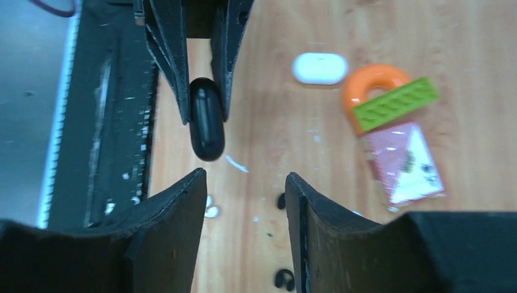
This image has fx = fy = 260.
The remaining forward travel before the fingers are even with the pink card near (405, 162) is 0.10 m.
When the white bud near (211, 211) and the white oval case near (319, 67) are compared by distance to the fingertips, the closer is the white bud.
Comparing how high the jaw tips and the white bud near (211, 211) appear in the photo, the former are higher.
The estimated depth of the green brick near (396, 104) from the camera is 0.31 m.
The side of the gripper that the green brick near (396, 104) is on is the right.
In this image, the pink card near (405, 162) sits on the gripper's right.
